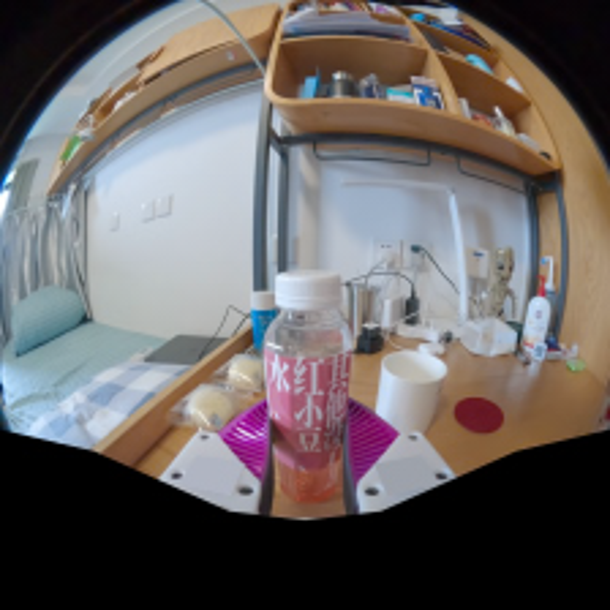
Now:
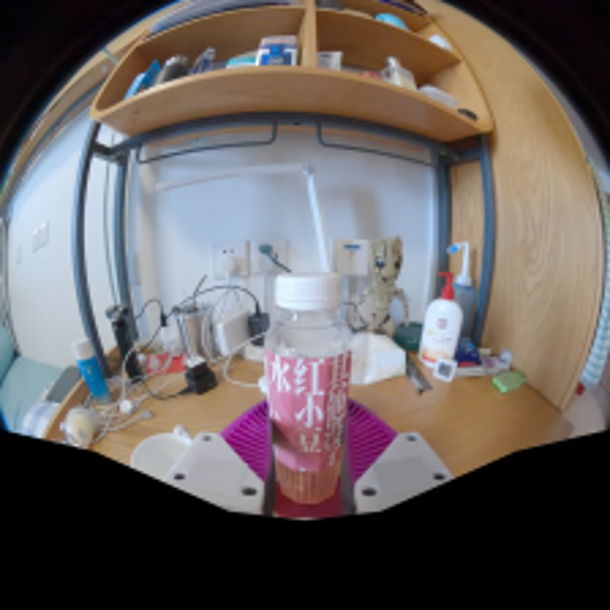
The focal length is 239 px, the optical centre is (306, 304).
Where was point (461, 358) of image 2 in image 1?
[548, 344]
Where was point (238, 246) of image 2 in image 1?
[394, 243]
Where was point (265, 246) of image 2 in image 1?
[416, 246]
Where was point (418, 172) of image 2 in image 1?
[516, 198]
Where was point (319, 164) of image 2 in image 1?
[452, 186]
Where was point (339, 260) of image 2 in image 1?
[469, 263]
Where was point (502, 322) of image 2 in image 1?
[572, 321]
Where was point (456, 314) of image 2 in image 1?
[547, 308]
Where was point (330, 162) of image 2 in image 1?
[459, 184]
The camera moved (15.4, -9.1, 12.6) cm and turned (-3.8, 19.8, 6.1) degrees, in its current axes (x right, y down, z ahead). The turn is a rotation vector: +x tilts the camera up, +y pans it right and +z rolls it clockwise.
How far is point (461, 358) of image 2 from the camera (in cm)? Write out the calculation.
Match in image 1: (548, 344)
Lens distortion: too large to triangulate
Depth by eye ≈ 39.7 cm
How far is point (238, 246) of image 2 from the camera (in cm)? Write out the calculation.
Match in image 1: (394, 243)
Lens distortion: too large to triangulate
Depth by eye ≈ 50.6 cm
